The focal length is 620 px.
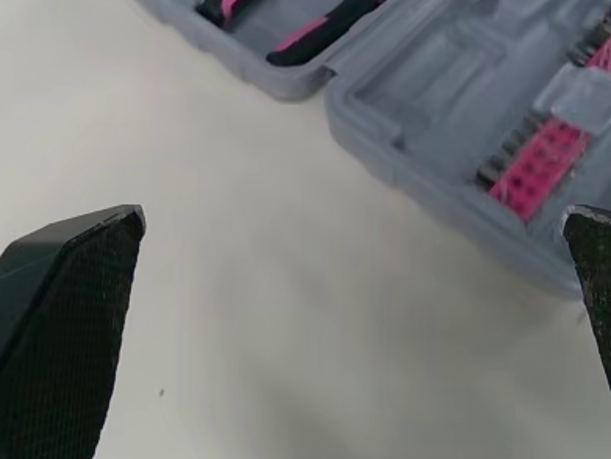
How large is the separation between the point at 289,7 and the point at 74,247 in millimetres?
203

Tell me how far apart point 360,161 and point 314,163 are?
17 mm

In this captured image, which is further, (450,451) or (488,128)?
(488,128)

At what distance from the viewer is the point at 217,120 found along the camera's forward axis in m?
0.23

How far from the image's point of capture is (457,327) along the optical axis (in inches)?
7.67

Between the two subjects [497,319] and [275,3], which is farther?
[275,3]

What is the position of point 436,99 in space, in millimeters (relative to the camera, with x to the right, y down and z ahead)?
(51, -51, 233)

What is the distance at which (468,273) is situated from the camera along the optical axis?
203mm

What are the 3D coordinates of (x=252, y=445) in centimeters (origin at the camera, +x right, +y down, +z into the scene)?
(-1.5, 6.1, 17.8)

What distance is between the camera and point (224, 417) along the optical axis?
0.18 metres

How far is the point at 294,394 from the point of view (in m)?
0.18

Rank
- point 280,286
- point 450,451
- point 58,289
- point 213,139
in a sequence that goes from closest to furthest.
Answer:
point 58,289
point 450,451
point 280,286
point 213,139

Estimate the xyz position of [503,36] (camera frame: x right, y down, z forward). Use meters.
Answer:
(0.082, -0.080, 0.247)

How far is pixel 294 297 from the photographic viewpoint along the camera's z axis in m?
0.20

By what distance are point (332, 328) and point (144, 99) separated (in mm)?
116

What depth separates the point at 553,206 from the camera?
208 millimetres

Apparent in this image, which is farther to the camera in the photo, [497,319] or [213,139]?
[213,139]

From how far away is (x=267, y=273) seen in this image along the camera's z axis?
20.3 cm

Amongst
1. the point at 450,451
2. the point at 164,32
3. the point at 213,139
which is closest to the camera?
the point at 450,451

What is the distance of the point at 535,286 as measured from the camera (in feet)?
0.66

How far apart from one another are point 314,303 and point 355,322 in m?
0.01

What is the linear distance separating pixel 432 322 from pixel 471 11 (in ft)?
0.44

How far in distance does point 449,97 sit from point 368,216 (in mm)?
61
